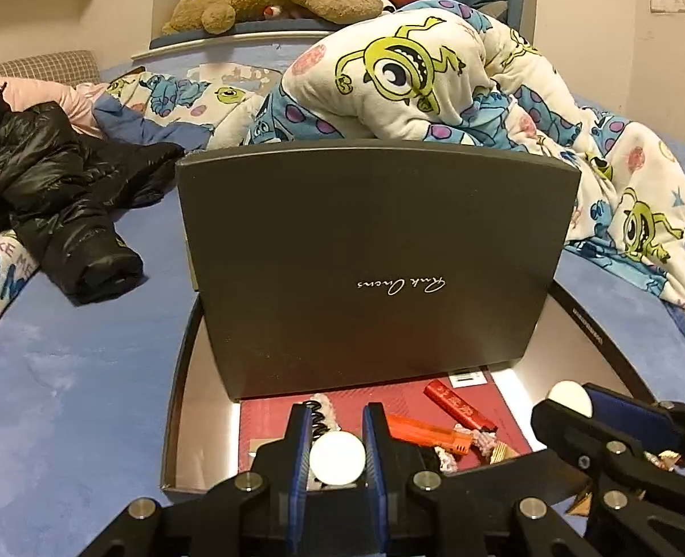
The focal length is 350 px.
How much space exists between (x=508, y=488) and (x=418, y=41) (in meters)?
0.65

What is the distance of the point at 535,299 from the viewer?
301 millimetres

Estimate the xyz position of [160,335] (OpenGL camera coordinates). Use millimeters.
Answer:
(-216, -63, -372)

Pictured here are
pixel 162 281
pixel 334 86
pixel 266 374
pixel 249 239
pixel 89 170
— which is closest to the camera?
pixel 249 239

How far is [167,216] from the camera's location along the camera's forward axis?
688 mm

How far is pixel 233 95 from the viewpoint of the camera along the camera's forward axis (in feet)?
3.58

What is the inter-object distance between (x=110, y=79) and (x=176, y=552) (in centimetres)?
175.6

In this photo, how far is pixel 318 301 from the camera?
26.1cm

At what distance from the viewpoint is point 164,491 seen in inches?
4.65

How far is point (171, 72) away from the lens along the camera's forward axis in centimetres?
113.0

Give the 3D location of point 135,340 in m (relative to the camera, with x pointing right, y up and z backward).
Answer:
(-0.246, -0.067, -0.361)

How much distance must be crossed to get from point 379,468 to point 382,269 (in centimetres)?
18.6

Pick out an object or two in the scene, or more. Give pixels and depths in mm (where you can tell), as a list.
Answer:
- black jacket [33,187]
- red lighter [458,406]: 293 mm
- orange lighter [427,432]: 261 mm
- cartoon-print quilt [461,84]: 554 mm
- dark grey box [199,375]: 223 mm

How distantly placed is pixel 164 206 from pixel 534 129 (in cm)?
87.2

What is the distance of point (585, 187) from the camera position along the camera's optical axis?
649 mm

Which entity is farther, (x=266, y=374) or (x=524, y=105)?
(x=524, y=105)

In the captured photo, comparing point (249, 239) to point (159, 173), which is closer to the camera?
point (249, 239)

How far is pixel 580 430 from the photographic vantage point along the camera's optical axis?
0.10 m
